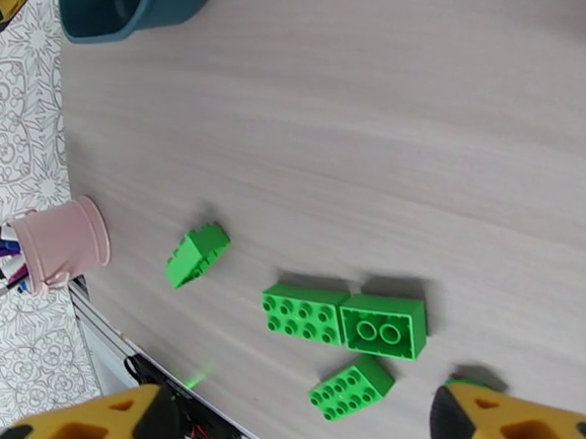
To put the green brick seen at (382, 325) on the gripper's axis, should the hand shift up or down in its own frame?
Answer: down
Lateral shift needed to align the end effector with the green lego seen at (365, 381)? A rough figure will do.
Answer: right: 35 millimetres
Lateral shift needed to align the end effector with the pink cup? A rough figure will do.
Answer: left: 280 millimetres
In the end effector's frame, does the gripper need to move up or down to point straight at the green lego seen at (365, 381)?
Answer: down
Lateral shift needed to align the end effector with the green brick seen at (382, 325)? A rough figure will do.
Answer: right: 41 millimetres
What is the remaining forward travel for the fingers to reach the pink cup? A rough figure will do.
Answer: 299 millimetres
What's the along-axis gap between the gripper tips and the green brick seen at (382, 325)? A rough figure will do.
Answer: 124 millimetres
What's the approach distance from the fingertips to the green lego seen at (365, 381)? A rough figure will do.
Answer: 122 millimetres
